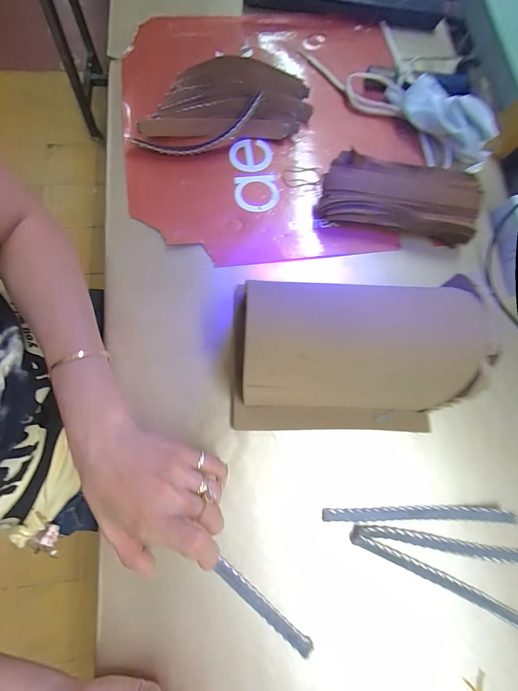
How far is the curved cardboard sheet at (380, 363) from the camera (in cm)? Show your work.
Edge pixels: (231, 350), (499, 352)
Real span ~ 24.5 cm
Span in pixels = sqrt((499 - 231)**2 + (352 - 350)**2) = 268 px
Focal length ~ 290 px
Distance from the camera = focal length * real span / span in pixels = 290 * 24.5 / 268 = 26.5 cm
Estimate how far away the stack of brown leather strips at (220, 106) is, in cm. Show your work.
Edge pixels: (129, 139), (312, 109)
Real span ~ 24.2 cm
Span in pixels = sqrt((312 - 129)**2 + (139 - 109)**2) = 185 px
Distance from the camera = focal length * real span / span in pixels = 290 * 24.2 / 185 = 37.9 cm
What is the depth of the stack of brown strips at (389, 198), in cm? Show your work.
Edge pixels: (322, 182), (478, 213)
Real span ~ 19.2 cm
Span in pixels = sqrt((478 - 322)**2 + (213 - 182)**2) = 159 px
Distance from the camera = focal length * real span / span in pixels = 290 * 19.2 / 159 = 35.0 cm
